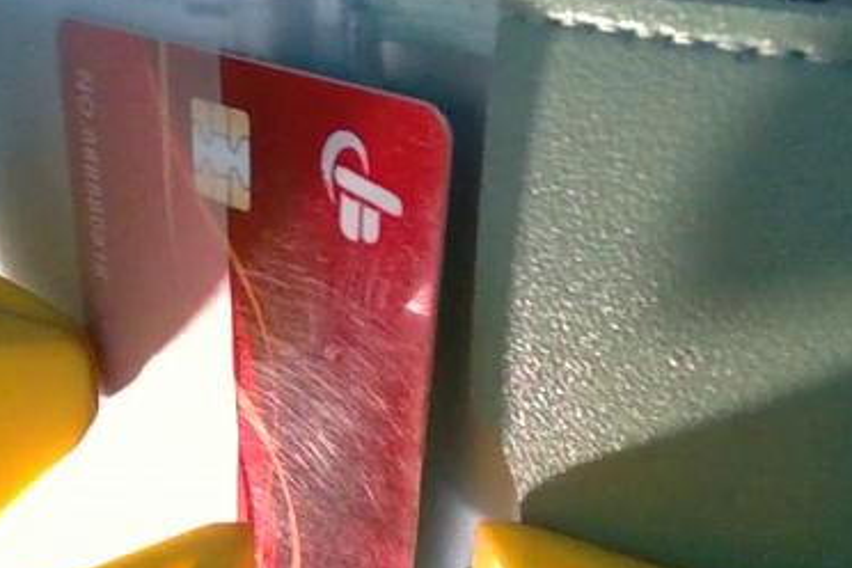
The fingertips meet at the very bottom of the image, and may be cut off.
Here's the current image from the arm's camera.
In gripper coordinates, how is the red credit card near x=335, y=363 offset from the fingertips (cm)? Digits only. Positive means left and up and forward.
=> 0.3, 1.9, 0.9
